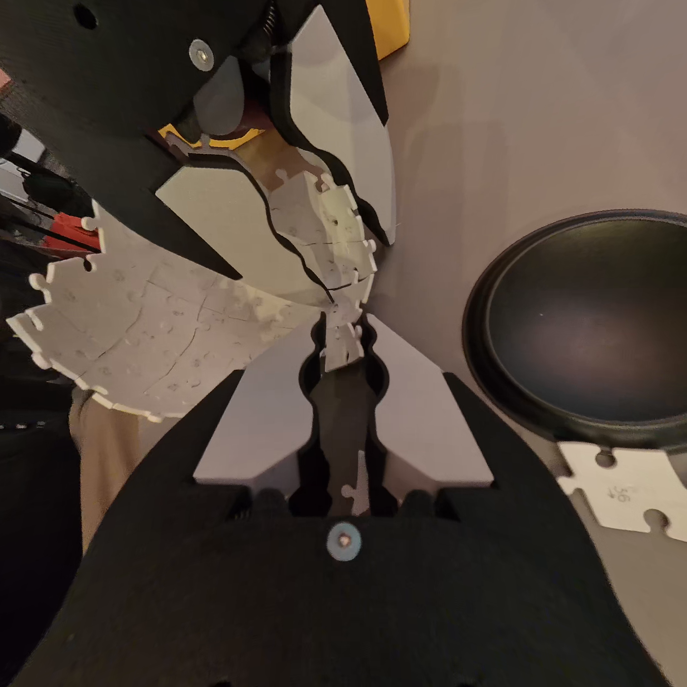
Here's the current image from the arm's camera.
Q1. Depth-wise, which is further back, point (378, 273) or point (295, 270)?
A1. point (378, 273)

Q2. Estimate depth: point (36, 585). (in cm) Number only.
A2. 20.9

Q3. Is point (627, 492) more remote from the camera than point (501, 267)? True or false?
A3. false

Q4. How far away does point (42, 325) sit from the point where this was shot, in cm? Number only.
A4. 10.5

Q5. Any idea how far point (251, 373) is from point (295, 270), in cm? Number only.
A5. 5.5

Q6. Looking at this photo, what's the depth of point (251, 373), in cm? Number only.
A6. 9.3

